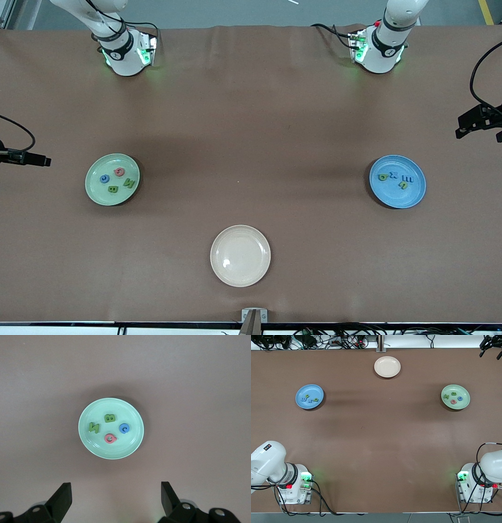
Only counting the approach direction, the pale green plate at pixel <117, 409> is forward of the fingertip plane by 305 millimeters.
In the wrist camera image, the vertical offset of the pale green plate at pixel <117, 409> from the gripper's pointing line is 85 millimeters up.
